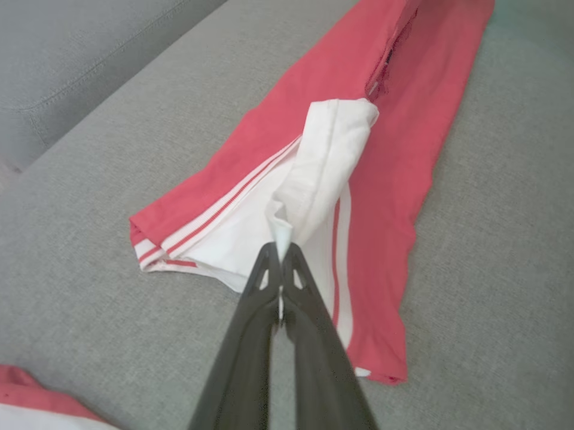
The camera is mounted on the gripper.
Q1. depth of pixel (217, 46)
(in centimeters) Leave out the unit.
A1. 32.7

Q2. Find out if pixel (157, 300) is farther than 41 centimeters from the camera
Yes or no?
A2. No.

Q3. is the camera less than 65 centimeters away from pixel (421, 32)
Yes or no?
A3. Yes.

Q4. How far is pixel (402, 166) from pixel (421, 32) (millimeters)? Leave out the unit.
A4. 169

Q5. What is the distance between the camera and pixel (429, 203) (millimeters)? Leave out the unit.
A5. 217

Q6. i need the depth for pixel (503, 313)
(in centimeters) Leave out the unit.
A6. 18.8

